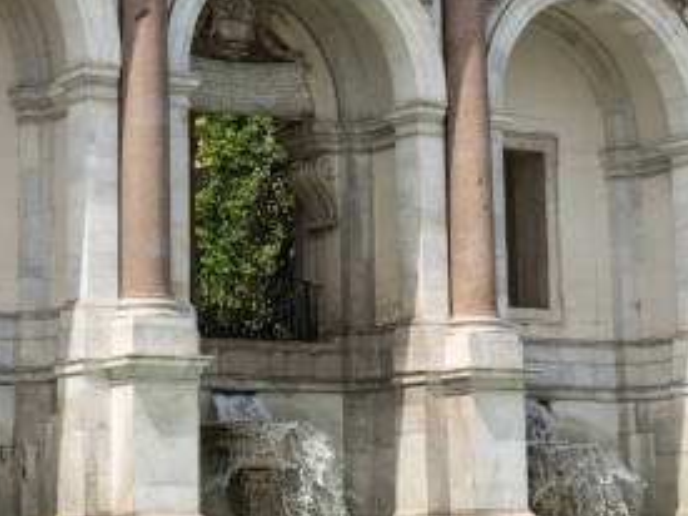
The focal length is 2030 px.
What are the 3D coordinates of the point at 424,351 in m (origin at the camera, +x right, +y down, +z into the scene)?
(1.04, 1.22, 26.50)

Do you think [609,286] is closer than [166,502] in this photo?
No

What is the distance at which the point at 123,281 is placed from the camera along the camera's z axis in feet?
78.1

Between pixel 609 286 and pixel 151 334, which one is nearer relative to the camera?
pixel 151 334

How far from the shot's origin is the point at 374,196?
1104 inches

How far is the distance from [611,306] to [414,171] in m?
5.07

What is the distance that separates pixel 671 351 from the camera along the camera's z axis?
29.6 m

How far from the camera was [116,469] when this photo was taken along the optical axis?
2331 cm

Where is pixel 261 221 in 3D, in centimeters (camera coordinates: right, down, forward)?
(-179, -79, 4414)

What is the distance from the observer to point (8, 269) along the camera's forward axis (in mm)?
25213

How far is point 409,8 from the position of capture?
2684cm

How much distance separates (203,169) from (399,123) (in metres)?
18.6

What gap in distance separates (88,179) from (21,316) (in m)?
2.12

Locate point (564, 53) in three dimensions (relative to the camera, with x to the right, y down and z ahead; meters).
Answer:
(3.32, -3.07, 30.60)

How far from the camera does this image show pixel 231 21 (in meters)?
28.2

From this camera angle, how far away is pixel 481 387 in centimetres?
2589

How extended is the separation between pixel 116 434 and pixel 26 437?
1.77 m

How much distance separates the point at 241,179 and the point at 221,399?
1872 cm

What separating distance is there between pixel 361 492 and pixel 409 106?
5.21 metres

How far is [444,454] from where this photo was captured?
26.2m
